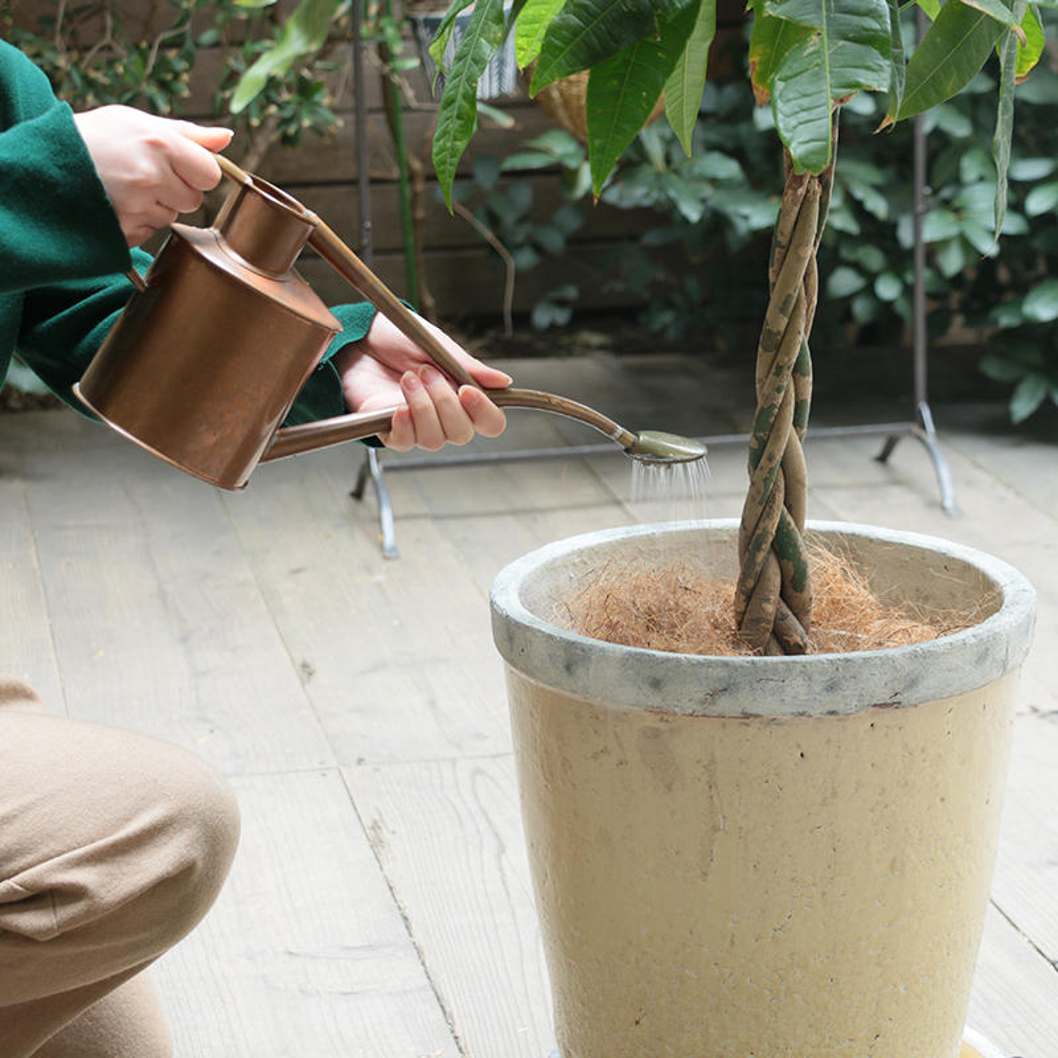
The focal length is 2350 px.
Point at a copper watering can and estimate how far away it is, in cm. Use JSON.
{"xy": [259, 345], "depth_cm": 158.8}
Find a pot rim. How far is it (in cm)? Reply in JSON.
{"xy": [765, 673], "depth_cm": 160.1}
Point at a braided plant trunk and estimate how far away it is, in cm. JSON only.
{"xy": [783, 434], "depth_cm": 171.6}
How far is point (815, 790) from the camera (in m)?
1.628
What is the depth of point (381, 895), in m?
2.293
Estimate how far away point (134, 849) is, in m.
1.712
